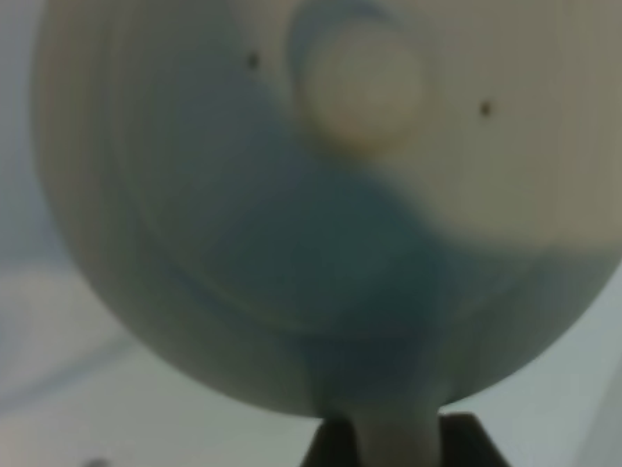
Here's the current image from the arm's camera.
- the spot at pixel (28, 395)–the spot at pixel (42, 357) distance (centimeters): 1.1
- real distance the spot at pixel (271, 427) to the spot at pixel (27, 445) (centimeters): 8.5
- the spot at pixel (42, 357) or the spot at pixel (283, 460) nearer camera: spot at pixel (42, 357)
- the spot at pixel (202, 460) z distance from camera (centimeters): 26.1
- the spot at pixel (27, 445) z-depth (centimeters): 21.1
- the spot at pixel (28, 395) z-depth (centimeters): 20.1
- sensor-to-spot at pixel (131, 363) distance (centimeters): 21.8
